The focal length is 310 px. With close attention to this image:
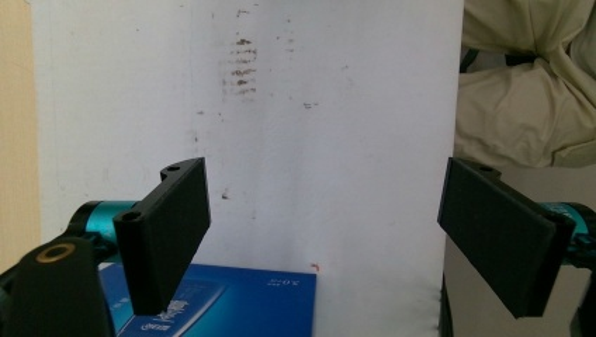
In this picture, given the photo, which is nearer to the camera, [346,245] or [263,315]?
[263,315]

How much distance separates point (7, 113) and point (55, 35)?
12.4cm

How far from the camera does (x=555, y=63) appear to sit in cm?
43.4

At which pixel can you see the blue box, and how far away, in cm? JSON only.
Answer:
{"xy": [232, 302], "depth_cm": 29.8}

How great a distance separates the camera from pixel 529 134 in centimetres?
43.1

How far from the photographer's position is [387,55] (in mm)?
334

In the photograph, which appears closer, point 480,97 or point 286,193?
point 286,193

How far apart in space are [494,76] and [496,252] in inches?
19.78

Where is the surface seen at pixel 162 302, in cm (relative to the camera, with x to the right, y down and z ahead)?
(-3.3, 3.3, 7.5)

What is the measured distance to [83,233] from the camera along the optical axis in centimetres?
7.6

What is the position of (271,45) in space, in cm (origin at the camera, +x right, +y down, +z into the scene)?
(-3.0, -13.9, 34.4)

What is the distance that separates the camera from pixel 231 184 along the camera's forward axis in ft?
1.189

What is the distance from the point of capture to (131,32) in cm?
35.8

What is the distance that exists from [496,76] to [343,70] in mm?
297

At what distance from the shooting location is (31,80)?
38.4cm

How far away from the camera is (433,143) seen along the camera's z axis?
0.337 m

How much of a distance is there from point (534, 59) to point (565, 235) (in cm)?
57.0

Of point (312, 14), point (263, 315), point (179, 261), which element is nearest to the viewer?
point (179, 261)
